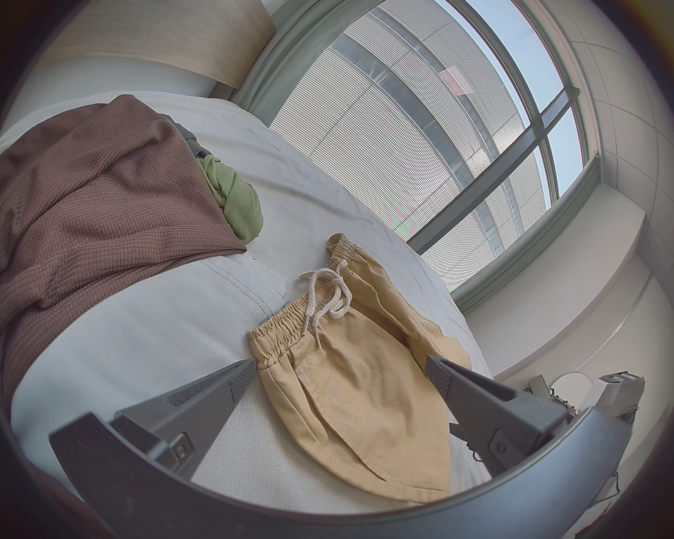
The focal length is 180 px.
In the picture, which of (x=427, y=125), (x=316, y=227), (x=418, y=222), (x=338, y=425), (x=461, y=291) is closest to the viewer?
(x=338, y=425)

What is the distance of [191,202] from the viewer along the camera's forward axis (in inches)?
5.38

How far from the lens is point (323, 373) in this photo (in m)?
0.158

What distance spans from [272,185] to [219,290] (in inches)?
11.67

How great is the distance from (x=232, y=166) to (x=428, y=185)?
1.300 meters

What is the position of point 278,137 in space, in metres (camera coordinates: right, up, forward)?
(-0.282, 0.646, 0.742)

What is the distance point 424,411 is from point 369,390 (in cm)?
8.6

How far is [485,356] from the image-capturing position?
54.42 inches

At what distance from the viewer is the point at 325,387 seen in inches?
5.90

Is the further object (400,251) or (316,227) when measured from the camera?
(400,251)

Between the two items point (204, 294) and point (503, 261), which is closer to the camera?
point (204, 294)

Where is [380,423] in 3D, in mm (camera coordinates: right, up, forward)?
(45, -159, 151)

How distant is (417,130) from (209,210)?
1.306 m

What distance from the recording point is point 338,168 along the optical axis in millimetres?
1068

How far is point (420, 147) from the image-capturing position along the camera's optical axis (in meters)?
0.998

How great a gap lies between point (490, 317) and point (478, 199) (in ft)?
4.065

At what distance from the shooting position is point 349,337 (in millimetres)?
203

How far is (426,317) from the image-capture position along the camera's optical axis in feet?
1.584

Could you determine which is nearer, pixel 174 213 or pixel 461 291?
pixel 174 213

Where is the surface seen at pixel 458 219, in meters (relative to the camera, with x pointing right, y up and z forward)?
(0.938, 0.386, 1.210)

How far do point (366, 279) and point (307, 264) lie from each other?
0.287 feet

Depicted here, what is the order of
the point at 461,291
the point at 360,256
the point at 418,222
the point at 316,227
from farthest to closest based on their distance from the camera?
1. the point at 461,291
2. the point at 418,222
3. the point at 316,227
4. the point at 360,256

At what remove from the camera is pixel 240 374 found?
0.242ft
